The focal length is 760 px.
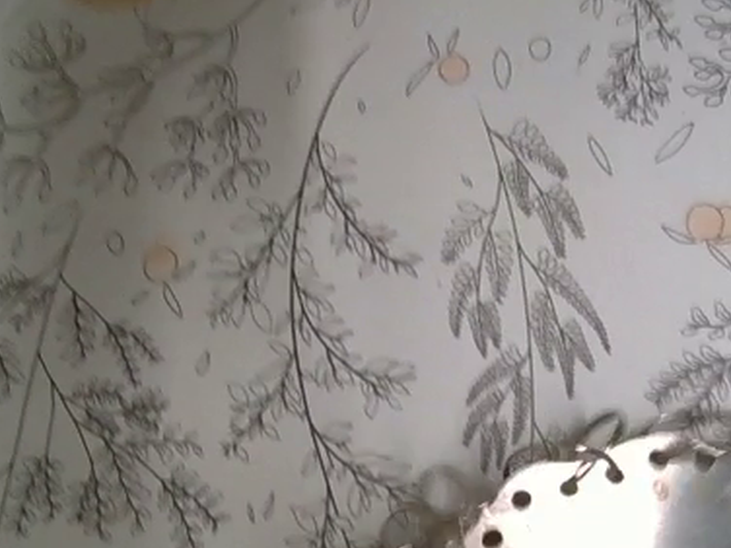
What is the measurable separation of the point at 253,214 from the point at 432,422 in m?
0.069

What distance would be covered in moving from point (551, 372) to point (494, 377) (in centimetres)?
1.3

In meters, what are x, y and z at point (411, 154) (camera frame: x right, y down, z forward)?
(0.012, -0.030, 0.194)

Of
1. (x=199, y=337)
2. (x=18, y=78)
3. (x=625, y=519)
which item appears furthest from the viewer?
(x=18, y=78)

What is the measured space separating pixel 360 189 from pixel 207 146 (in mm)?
42

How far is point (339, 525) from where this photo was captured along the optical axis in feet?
0.548

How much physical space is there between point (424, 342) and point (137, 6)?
12.5cm

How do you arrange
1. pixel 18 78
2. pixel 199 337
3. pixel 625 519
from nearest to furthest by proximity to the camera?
pixel 625 519 → pixel 199 337 → pixel 18 78

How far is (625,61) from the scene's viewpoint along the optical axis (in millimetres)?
195

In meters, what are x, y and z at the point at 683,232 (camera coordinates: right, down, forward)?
(0.076, -0.010, 0.179)

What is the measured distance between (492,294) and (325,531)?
67 millimetres

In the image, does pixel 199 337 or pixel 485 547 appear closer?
pixel 485 547

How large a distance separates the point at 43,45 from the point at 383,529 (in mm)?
160

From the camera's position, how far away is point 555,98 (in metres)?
0.194

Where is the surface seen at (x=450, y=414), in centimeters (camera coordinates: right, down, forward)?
(2.0, 3.3, 17.2)

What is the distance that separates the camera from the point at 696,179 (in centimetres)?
18.3

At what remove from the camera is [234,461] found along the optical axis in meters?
0.175

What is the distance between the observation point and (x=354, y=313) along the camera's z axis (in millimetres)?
182

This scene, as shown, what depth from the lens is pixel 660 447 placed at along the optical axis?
0.539ft

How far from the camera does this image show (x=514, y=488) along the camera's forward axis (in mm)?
161

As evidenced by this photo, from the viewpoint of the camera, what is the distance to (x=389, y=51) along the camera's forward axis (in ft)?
0.669

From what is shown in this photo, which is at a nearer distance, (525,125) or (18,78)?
(525,125)

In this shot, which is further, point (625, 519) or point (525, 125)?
point (525, 125)
